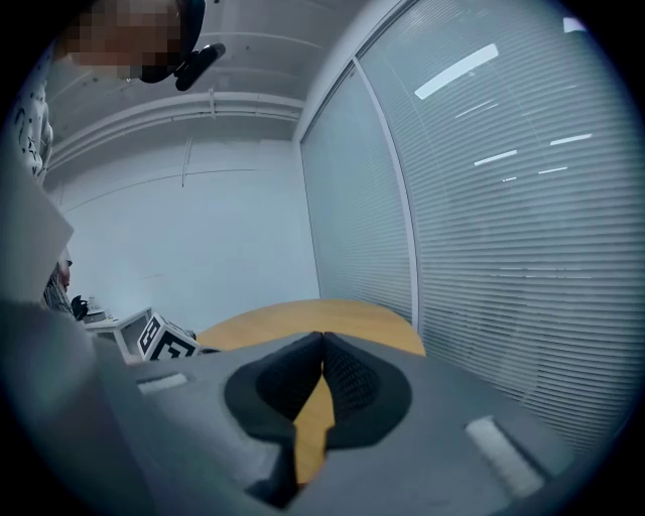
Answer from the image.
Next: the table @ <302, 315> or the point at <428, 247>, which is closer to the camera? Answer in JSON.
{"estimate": "point at <428, 247>"}

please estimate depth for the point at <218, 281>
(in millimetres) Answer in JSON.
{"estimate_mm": 1443}

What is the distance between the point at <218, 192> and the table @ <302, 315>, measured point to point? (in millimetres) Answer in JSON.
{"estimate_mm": 1664}

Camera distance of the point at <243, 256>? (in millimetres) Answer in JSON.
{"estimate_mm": 1558}

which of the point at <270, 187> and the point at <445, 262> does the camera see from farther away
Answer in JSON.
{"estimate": "point at <270, 187>"}

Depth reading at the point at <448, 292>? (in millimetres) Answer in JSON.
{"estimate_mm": 504}

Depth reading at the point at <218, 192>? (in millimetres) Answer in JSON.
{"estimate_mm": 1470}

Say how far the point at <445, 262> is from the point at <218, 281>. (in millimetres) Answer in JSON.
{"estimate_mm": 1884}

